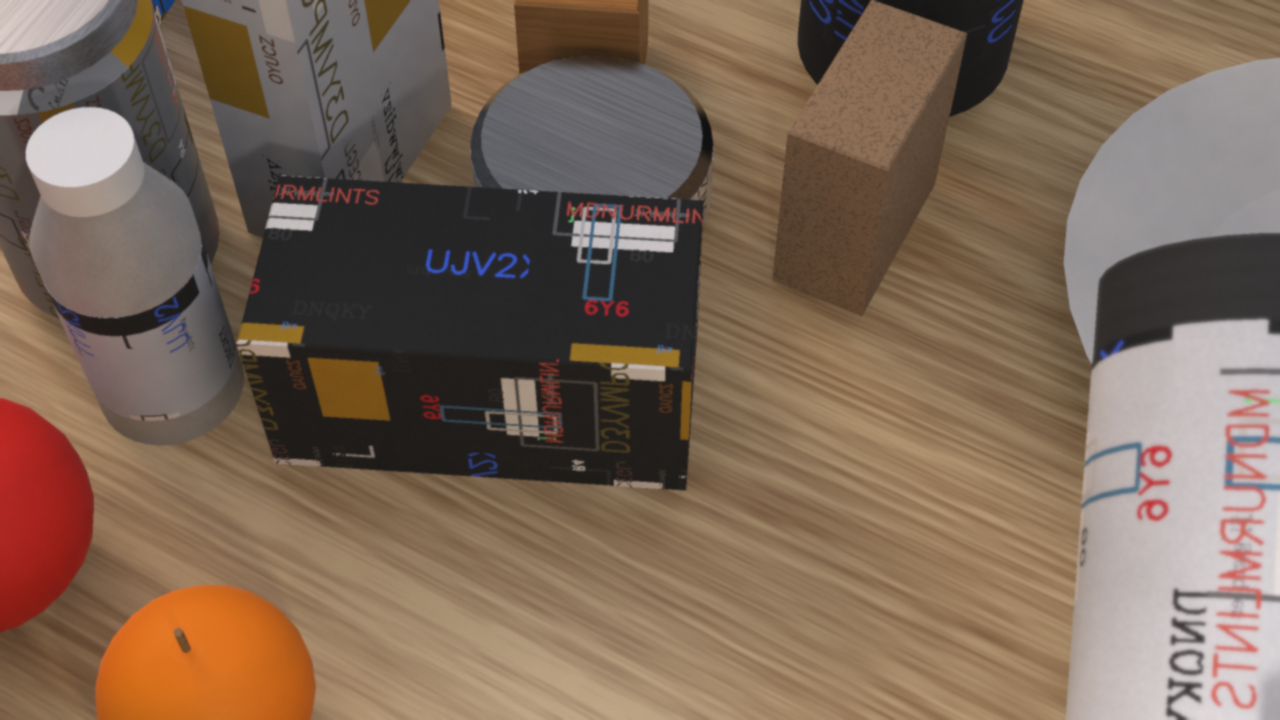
### farther from camera: point (x=542, y=152) or the bottle seen at (x=130, y=281)?
Point (x=542, y=152).

### farther from camera: point (x=1110, y=487) or point (x=58, y=402)?
Point (x=58, y=402).

### Looking at this photo, what's the depth of the box seen at (x=476, y=331)?
~52.1 cm.

### Distance of point (x=542, y=152) relative to the box seen at (x=476, y=331)?
~10.8 cm.

### Please tell me the depth of point (x=457, y=196) as seen from the camera.
~55.1 cm.

### Distance of point (x=58, y=402) relative to the bottle seen at (x=130, y=281)?
~9.8 cm.

### Depth estimate for point (x=42, y=508), please.
~50.5 cm.

